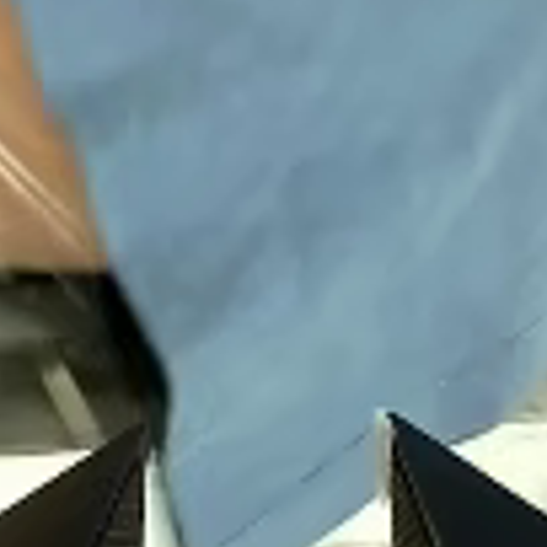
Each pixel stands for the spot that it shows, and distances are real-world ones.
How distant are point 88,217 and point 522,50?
0.121 m

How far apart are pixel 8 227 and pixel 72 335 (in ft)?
0.109

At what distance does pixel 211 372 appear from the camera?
29.1 centimetres

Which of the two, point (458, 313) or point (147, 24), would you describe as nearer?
point (147, 24)

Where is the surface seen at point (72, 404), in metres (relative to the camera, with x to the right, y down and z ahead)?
(-0.044, 0.029, 0.283)

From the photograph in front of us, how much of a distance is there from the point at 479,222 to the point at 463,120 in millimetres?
35

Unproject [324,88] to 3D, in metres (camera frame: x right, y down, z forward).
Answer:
(0.011, -0.041, 0.284)

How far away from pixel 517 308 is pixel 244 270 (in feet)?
0.367

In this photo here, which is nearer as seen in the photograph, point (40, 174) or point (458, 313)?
point (40, 174)

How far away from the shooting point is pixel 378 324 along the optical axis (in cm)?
32.7

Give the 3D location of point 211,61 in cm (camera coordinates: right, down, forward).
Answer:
(-1.2, -4.3, 26.0)

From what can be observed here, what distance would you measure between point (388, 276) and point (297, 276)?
3.4 centimetres

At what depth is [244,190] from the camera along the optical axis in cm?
28.4

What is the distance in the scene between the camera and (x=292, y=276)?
297mm

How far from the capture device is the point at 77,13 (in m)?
0.235

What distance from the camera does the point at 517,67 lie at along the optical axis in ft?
1.050

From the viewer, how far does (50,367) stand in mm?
278

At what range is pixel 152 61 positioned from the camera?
9.85 inches

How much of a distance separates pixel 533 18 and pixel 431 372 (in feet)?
0.324

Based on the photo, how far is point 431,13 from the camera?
29.2 cm
